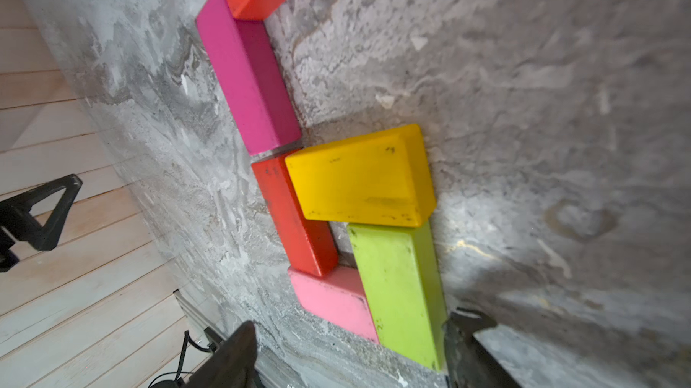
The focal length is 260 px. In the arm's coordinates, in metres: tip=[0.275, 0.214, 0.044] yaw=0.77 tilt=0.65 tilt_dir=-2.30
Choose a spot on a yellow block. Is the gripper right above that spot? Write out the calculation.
Yellow block: at (362, 178)
Where the gripper would land: (384, 297)
Error right in the picture: about -0.012 m
Error up in the picture: about 0.049 m
Picture right, in the arm's axes = (cos(yaw), sin(yaw)) = (cos(0.77), sin(0.77)) = (0.718, 0.696)
Picture up, in the arm's axes = (-sin(yaw), cos(yaw)) = (-0.696, 0.718)
Move = error right * picture right + error up * picture up = -0.012 * (0.718, 0.696) + 0.049 * (-0.696, 0.718) = (-0.043, 0.027) m
New position = tip + move = (0.275, 0.214) + (-0.043, 0.027) = (0.232, 0.241) m
Distance to move = sqrt((-0.043)^2 + 0.027^2) = 0.051 m
Lined up (within 0.02 m)? 0.051 >= 0.02, so no
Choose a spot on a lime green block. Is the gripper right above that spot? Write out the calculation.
Lime green block: at (396, 289)
Where the gripper would land: (384, 297)
Error right in the picture: about 0.005 m
Error up in the picture: about 0.008 m
Picture right, in the arm's axes = (cos(yaw), sin(yaw)) = (cos(0.77), sin(0.77)) = (0.718, 0.696)
Picture up, in the arm's axes = (-sin(yaw), cos(yaw)) = (-0.696, 0.718)
Move = error right * picture right + error up * picture up = 0.005 * (0.718, 0.696) + 0.008 * (-0.696, 0.718) = (-0.002, 0.009) m
New position = tip + move = (0.275, 0.214) + (-0.002, 0.009) = (0.273, 0.223) m
Distance to move = sqrt((-0.002)^2 + 0.009^2) = 0.009 m
Lined up (within 0.02 m)? 0.009 < 0.02, so yes
